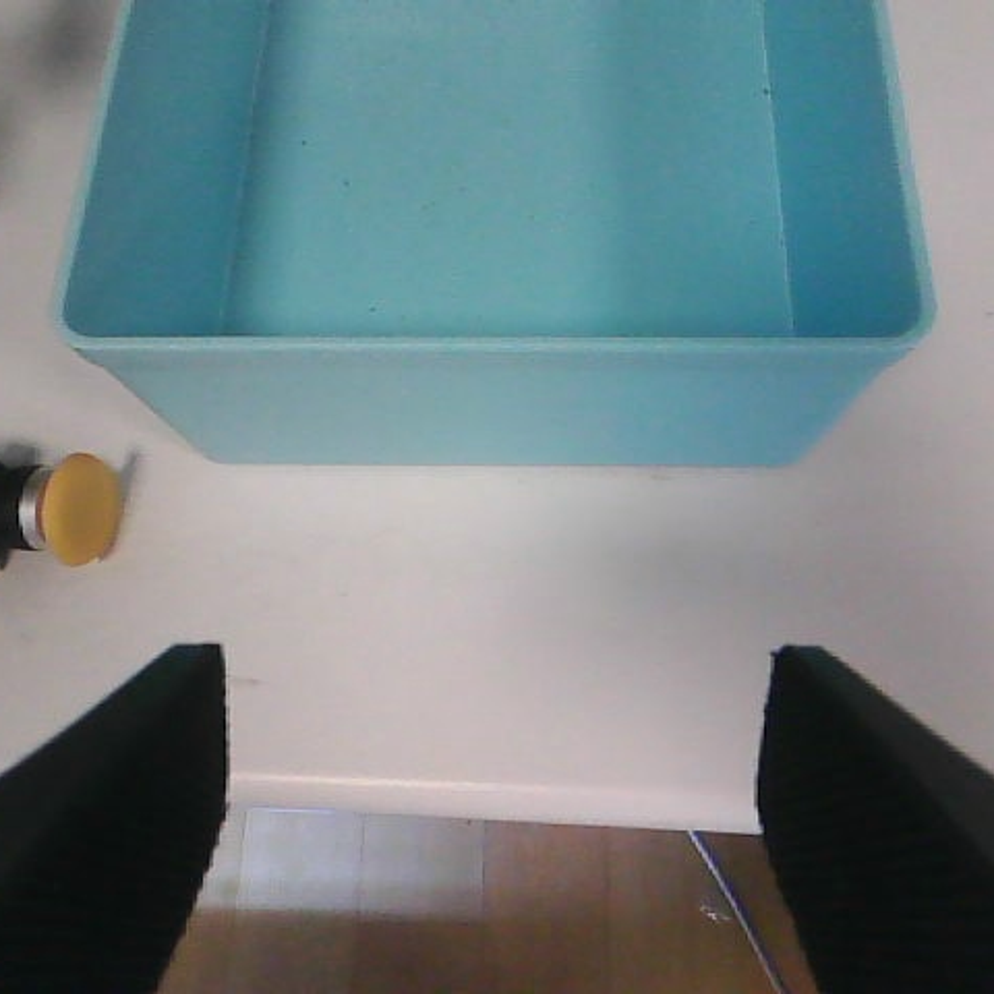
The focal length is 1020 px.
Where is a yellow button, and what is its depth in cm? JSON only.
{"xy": [79, 512], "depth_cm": 35.7}
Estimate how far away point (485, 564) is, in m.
0.368
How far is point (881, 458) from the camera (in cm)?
37.6
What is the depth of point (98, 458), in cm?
38.8
